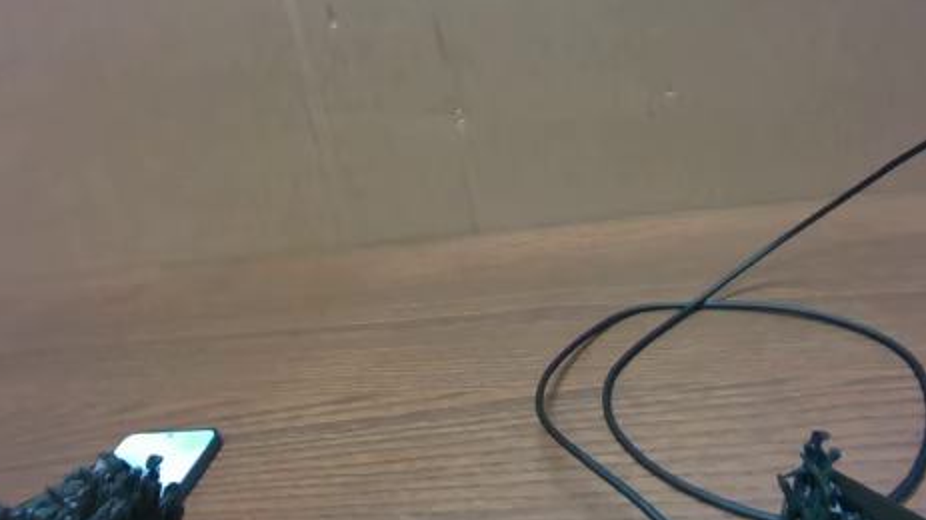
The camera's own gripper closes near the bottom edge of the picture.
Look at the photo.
### Horizontal alignment with the phone @ <185, 449> requires moving which way, left or right?
Left.

### how much further forward from the gripper tips to the phone @ <185, 449>
25.8 cm.

